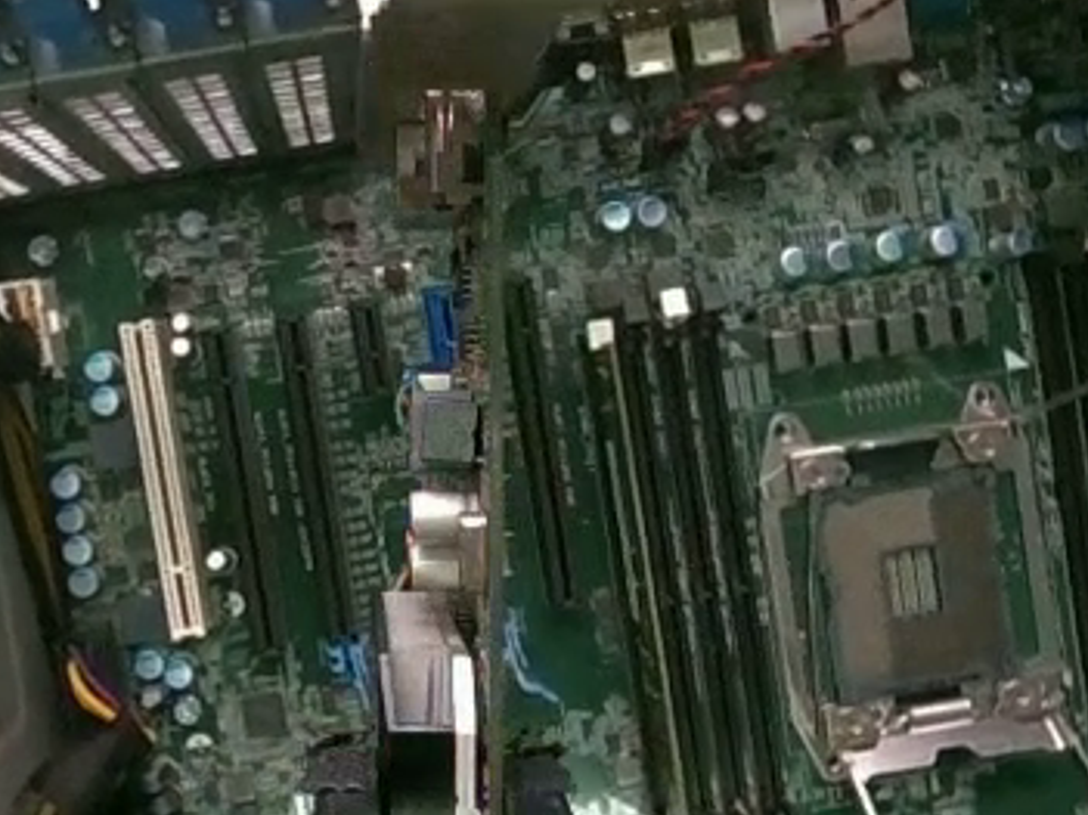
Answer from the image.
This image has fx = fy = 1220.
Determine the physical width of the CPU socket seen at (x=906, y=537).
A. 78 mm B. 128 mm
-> A. 78 mm
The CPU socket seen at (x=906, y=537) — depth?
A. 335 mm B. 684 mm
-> A. 335 mm
